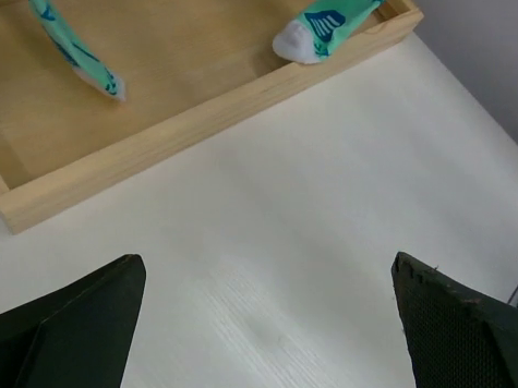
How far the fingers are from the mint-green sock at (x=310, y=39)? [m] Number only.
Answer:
0.382
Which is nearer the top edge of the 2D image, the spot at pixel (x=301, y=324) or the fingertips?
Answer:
the fingertips
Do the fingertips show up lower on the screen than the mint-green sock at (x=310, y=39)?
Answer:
yes
